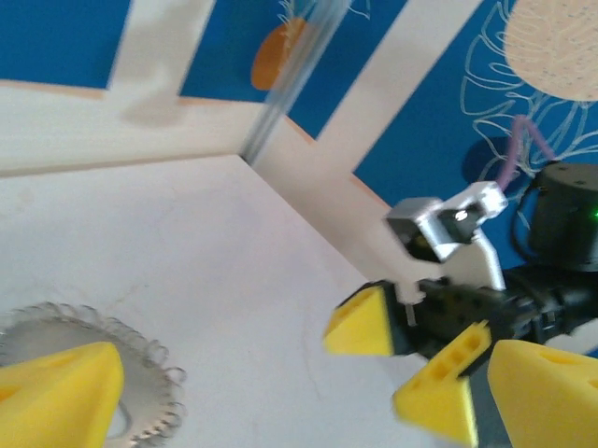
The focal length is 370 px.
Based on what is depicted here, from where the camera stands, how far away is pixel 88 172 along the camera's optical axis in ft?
1.83

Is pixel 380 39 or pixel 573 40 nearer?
pixel 573 40

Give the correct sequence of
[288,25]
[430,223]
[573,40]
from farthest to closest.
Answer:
1. [288,25]
2. [573,40]
3. [430,223]

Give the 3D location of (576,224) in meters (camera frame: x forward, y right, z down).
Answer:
(0.238, 0.181, 0.001)

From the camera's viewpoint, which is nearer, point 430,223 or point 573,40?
point 430,223

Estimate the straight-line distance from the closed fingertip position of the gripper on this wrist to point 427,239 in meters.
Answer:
0.17

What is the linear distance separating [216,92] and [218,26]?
12.8cm

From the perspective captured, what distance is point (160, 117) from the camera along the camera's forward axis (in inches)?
24.54

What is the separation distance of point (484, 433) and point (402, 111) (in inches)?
25.20

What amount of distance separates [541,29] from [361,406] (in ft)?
2.12

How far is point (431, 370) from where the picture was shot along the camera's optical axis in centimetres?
19.1

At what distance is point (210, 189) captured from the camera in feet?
2.29

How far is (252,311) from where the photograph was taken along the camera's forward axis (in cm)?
53.1

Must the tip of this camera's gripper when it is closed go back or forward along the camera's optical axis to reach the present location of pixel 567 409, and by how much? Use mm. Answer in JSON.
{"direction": "back", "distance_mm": 26}

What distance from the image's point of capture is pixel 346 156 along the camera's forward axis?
79.6cm

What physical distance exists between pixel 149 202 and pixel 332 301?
0.35 meters

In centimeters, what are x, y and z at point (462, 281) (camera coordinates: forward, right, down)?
(25.9, 11.5, 4.1)

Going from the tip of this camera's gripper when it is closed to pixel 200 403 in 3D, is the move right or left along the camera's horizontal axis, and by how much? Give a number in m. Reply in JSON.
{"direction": "left", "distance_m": 0.108}

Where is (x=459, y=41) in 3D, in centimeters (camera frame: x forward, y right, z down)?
(64.3, 28.2, -32.2)

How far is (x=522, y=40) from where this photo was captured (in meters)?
0.60

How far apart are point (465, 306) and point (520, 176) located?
0.50 meters

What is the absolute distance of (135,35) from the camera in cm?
48.9

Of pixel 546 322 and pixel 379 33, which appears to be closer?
pixel 546 322

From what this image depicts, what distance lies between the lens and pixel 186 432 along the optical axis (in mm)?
365

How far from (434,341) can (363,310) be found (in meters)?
0.06

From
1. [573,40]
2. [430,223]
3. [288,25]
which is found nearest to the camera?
[430,223]

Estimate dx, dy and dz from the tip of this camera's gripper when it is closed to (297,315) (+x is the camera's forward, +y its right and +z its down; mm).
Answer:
(480, -5, 109)
